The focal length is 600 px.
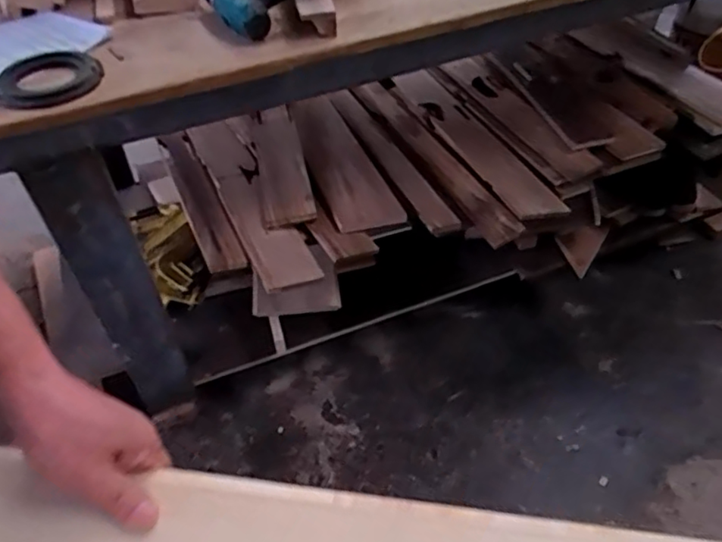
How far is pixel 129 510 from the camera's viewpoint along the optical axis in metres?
0.412

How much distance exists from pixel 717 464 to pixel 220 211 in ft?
3.831

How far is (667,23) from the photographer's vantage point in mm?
2154

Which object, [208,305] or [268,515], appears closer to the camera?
[268,515]

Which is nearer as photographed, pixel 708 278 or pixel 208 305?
pixel 208 305

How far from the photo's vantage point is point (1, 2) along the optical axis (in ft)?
3.550

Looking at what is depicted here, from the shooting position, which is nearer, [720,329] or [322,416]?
[322,416]

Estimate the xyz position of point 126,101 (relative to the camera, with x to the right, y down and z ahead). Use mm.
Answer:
(-340, -244, 880)

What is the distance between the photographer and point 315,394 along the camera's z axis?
1421 millimetres

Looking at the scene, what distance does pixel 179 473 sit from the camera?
17.23 inches

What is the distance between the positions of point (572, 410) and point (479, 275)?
0.380m

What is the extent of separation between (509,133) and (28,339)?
1220 millimetres

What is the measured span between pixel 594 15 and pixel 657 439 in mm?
908

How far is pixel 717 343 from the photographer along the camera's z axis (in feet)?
4.958

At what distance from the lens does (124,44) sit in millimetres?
936

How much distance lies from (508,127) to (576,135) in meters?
0.161

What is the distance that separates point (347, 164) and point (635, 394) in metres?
0.859

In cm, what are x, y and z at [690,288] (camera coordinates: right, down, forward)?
(89.3, 4.8, 163.2)

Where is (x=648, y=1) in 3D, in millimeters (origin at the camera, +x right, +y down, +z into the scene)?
(541, -504, 1143)

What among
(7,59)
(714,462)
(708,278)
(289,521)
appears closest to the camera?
(289,521)

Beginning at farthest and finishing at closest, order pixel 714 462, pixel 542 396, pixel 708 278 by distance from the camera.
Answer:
1. pixel 708 278
2. pixel 542 396
3. pixel 714 462

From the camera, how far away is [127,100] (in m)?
0.884

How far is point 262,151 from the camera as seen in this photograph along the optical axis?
135.8 cm
